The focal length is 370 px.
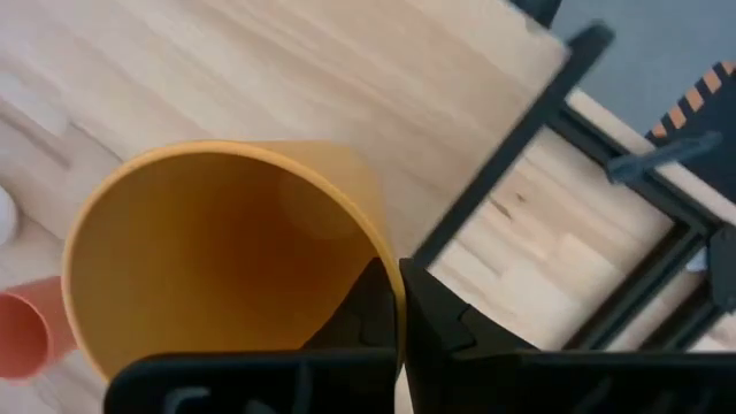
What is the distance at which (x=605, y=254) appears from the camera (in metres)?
0.362

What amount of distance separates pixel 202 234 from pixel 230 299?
0.089 ft

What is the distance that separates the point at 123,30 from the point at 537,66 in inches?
9.65

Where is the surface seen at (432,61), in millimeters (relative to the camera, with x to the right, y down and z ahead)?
(37, -82, 204)

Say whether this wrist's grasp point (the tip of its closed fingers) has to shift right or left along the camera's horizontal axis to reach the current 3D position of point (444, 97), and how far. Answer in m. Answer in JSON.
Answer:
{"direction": "right", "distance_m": 0.033}

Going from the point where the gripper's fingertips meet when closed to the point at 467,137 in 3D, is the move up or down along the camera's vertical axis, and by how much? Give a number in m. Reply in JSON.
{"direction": "up", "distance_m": 0.059}

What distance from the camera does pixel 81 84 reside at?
0.764 ft

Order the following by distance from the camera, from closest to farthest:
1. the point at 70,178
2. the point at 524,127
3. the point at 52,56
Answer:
the point at 524,127 → the point at 52,56 → the point at 70,178

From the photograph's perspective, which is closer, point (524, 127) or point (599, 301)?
point (524, 127)

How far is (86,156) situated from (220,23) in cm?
28.4

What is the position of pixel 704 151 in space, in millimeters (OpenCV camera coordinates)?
(280, -49, 306)

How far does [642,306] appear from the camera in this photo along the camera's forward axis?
0.351 metres

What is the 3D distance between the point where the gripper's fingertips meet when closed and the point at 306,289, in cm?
7.0

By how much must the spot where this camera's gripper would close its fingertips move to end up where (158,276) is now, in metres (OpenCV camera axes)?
(-0.077, 0.003, 0.010)

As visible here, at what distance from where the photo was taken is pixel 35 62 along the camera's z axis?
0.235 metres

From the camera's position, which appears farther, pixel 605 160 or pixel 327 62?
pixel 605 160

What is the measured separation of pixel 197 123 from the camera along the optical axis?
0.752ft

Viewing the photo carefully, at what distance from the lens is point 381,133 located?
0.712ft

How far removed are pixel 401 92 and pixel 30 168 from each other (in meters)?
0.434

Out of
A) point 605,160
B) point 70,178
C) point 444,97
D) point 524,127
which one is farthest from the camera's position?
point 70,178

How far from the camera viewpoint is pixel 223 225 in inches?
6.01

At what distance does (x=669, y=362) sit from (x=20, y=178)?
555 mm

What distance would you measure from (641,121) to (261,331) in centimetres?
41.8

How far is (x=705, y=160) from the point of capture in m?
0.338

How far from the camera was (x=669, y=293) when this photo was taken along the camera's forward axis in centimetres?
35.8

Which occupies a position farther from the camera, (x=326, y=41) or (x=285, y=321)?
(x=326, y=41)

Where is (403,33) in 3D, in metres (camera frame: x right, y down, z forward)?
(0.021, -0.097, 0.205)
